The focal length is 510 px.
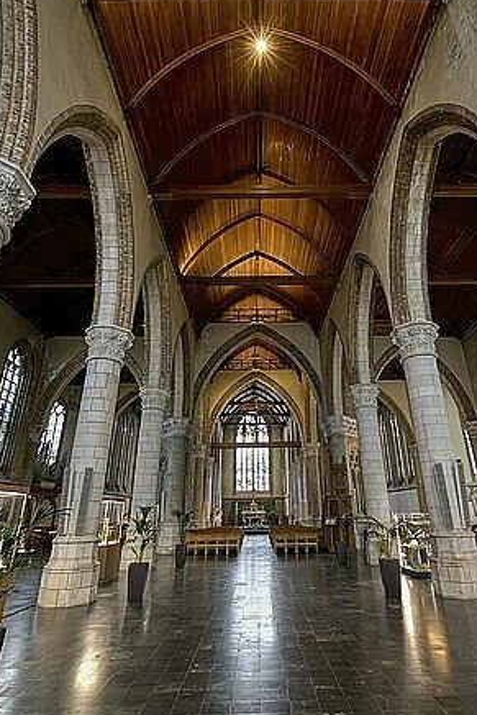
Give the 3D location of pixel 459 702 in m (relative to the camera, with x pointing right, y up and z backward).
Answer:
(1.59, -2.47, -3.68)

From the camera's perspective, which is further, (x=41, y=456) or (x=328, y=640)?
(x=41, y=456)

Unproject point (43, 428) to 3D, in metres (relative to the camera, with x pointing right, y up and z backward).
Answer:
(-6.97, -2.53, -18.78)

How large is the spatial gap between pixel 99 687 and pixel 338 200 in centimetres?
1204

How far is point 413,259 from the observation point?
956 centimetres

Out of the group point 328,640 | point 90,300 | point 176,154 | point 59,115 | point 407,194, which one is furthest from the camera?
point 90,300

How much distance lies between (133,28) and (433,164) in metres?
5.79

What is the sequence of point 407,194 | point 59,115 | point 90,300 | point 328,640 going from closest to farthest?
point 328,640 < point 59,115 < point 407,194 < point 90,300

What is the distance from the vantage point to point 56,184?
11.4m

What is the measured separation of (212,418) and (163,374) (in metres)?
12.5

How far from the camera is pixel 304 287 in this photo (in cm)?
1912

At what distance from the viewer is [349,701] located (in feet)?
12.4

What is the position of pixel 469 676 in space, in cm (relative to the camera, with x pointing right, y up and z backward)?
(192, -264, -424)

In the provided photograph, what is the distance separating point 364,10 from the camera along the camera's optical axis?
27.7 ft

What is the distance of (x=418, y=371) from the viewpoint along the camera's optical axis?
29.2 ft

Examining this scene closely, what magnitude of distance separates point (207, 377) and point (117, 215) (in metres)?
11.6

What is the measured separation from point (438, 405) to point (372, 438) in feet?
13.5

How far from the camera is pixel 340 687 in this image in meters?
4.07

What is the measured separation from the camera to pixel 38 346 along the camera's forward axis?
1903cm

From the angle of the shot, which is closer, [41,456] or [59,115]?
[59,115]

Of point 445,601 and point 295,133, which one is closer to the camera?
point 445,601

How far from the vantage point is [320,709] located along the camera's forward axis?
3.65 m

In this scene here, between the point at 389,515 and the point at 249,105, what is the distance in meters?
10.1
